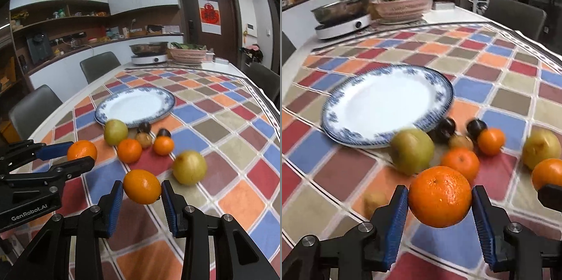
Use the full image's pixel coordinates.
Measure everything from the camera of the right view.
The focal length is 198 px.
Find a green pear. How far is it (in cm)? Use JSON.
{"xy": [412, 150], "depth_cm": 19.2}
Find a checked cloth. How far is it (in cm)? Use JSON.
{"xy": [507, 89], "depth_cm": 33.8}
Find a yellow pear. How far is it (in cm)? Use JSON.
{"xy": [541, 147], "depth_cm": 18.9}
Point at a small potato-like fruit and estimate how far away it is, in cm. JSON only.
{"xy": [374, 201], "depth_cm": 17.1}
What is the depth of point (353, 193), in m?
0.201
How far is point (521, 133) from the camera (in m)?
0.261
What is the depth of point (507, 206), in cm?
18.9
